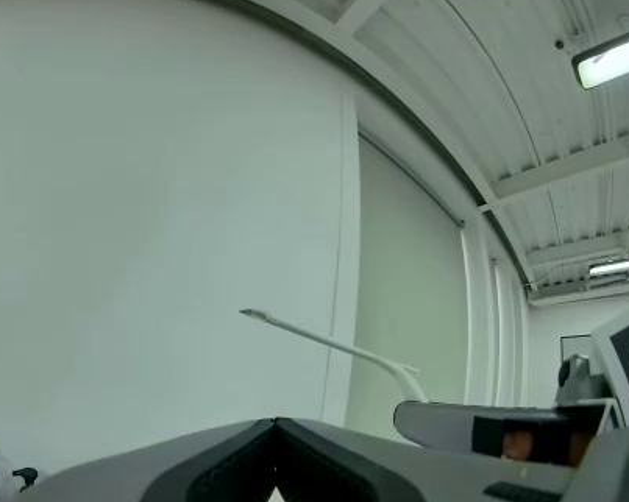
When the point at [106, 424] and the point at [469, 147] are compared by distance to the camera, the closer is the point at [106, 424].
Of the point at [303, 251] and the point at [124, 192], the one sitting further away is the point at [303, 251].
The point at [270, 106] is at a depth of 80cm.
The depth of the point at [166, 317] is 41cm.
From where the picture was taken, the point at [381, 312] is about 106cm away.
